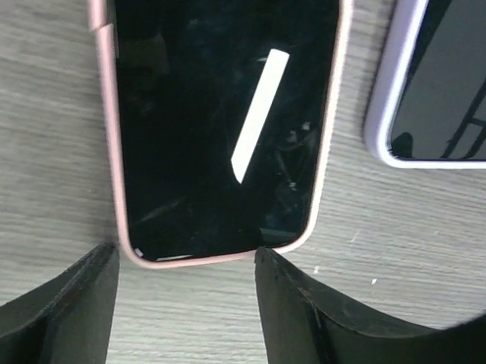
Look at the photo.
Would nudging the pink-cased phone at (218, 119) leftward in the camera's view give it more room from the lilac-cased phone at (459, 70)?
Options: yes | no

yes

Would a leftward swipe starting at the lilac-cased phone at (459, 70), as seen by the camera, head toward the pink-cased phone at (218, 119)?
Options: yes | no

yes

